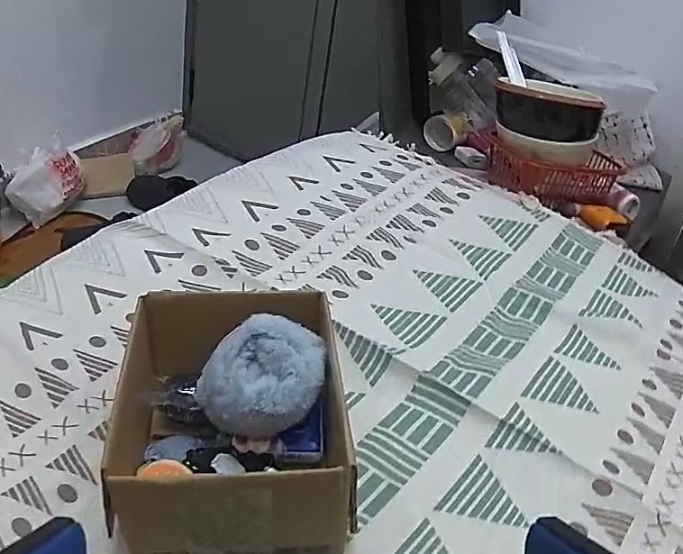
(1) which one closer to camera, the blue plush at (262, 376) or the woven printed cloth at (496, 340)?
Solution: the blue plush
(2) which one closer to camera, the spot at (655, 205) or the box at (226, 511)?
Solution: the box at (226, 511)
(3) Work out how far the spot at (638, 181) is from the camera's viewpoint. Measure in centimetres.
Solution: 112.0cm
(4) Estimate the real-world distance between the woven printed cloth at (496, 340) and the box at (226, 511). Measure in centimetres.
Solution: 36.9cm
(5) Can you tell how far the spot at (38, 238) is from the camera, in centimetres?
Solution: 147.1cm
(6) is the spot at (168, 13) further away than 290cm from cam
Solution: nope
